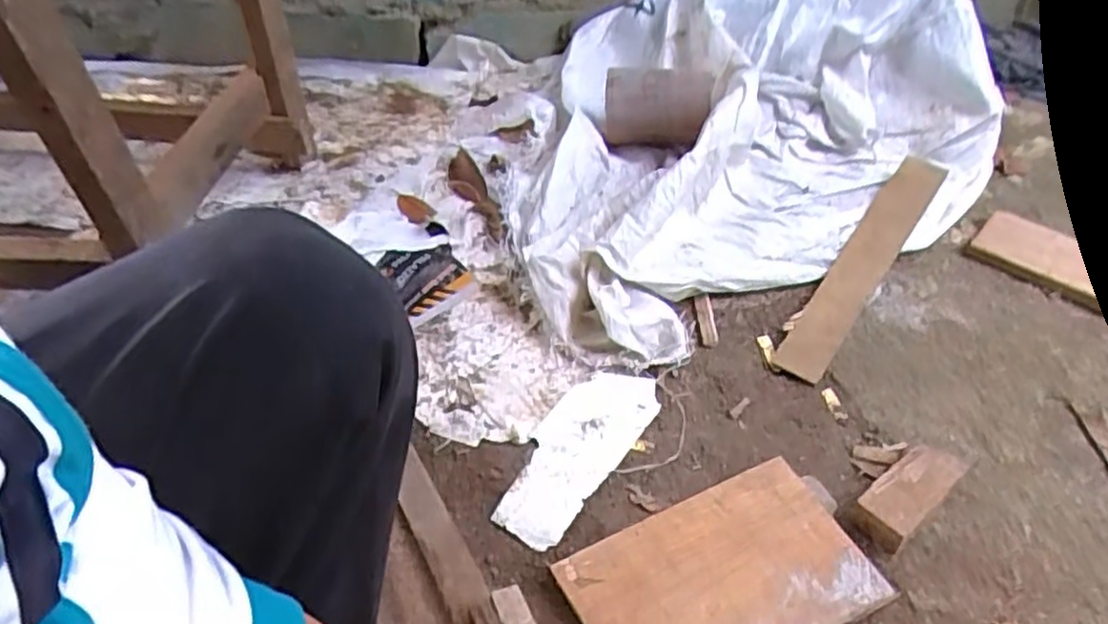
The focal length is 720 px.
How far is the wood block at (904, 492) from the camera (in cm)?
72.5
